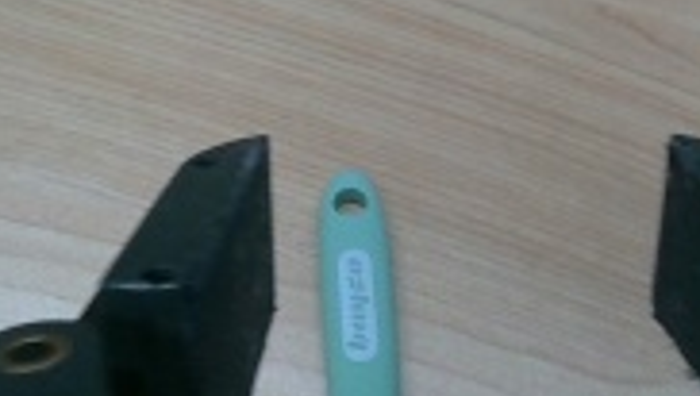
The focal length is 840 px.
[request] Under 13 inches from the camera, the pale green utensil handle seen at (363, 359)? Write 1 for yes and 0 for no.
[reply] 1
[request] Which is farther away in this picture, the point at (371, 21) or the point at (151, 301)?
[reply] the point at (371, 21)
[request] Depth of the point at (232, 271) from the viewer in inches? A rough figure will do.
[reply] 3 inches
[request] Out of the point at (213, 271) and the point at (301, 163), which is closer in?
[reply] the point at (213, 271)
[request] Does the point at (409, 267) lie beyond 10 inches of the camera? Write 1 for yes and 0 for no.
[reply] 0
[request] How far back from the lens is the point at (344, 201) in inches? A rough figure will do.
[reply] 8 inches
